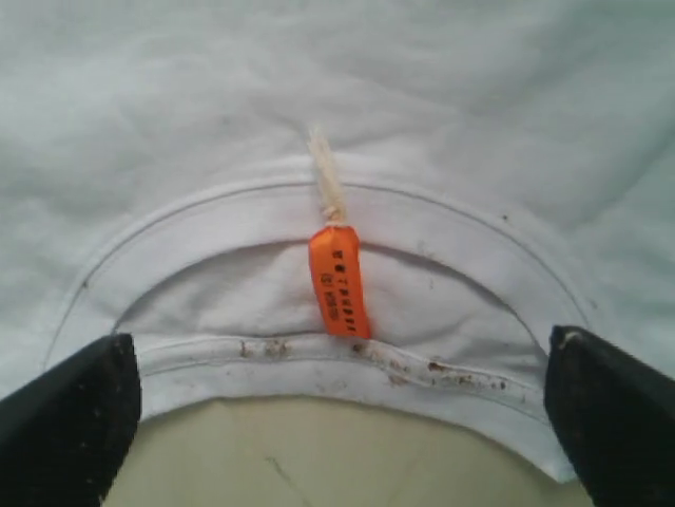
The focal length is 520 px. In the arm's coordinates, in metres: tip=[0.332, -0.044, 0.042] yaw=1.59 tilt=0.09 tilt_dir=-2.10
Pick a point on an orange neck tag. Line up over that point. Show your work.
Orange neck tag: at (333, 245)
Going straight down, the gripper lands at: (351, 297)
Error right in the image: about -0.006 m
Error up in the image: about 0.019 m
Image right, in the arm's axes = (cos(yaw), sin(yaw)) = (cos(1.59), sin(1.59)) = (-0.019, 1.000)
Image up, in the arm's axes = (-sin(yaw), cos(yaw)) = (-1.000, -0.019)
Move = error right * image right + error up * image up = -0.006 * (-0.019, 1.000) + 0.019 * (-1.000, -0.019) = (-0.019, -0.006) m
Target = tip + move = (0.332, -0.044) + (-0.019, -0.006) = (0.313, -0.050) m
Length of the move = sqrt((-0.019)^2 + (-0.006)^2) = 0.01992 m
Already lined up (within 0.02 m)? 0.01992 < 0.02, so yes
